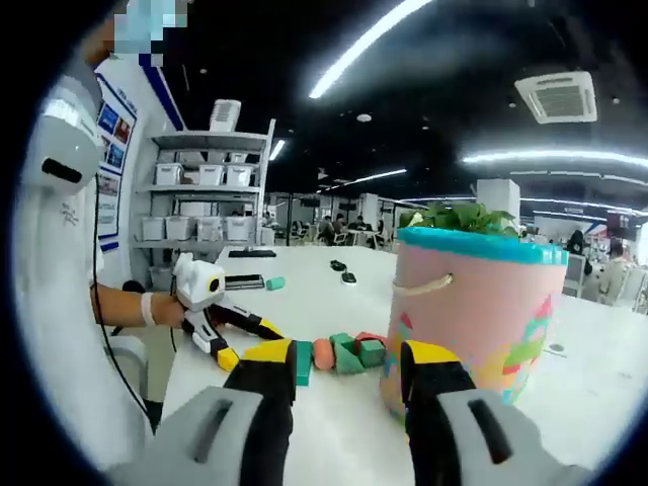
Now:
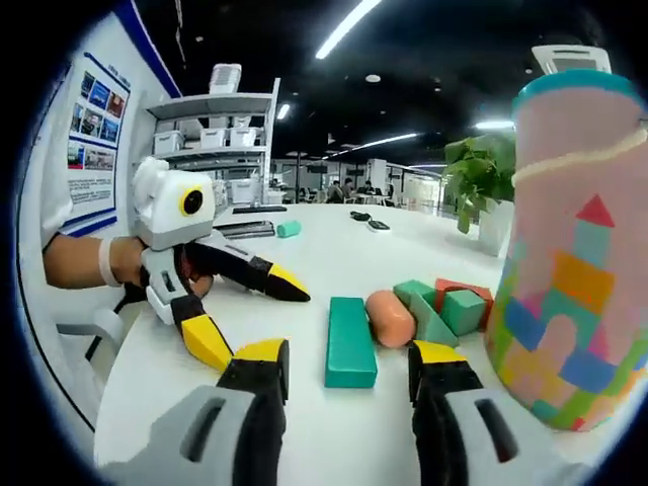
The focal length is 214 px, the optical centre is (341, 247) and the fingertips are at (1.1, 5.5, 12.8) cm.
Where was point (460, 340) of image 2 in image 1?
[366, 370]
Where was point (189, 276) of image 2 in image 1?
[214, 325]
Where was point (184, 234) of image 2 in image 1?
[209, 301]
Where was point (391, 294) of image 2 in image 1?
[327, 341]
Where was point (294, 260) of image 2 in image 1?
[277, 309]
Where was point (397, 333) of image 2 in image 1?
[324, 363]
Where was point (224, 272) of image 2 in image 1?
[231, 322]
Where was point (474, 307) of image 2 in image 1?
[374, 351]
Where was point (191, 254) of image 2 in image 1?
[211, 311]
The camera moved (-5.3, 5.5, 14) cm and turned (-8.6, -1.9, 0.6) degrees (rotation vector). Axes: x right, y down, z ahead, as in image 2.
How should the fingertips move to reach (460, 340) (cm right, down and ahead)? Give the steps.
In image 1: (366, 370)
Lens distortion: too large to triangulate
Estimated depth ≈ 14.4 cm
Right of the camera ≈ 9.7 cm
Down from the camera ≈ 7.7 cm
From the fingertips = (right, down, depth) − fingertips = (9.7, 7.7, 14.4) − (1.1, 5.5, 12.8) = (8.6, 2.2, 1.6) cm
If I closed now, would that point be between the fingertips? no
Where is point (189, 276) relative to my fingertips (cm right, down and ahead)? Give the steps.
In image 1: (214, 325)
Lens distortion: too large to triangulate
Estimated depth ≈ 17.8 cm
Right of the camera ≈ -15.7 cm
Down from the camera ≈ 3.1 cm
From the fingertips = (right, down, depth) − fingertips = (-15.7, 3.1, 17.8) − (1.1, 5.5, 12.8) = (-16.8, -2.4, 5.0) cm
If I closed now, would that point be between the fingertips? no
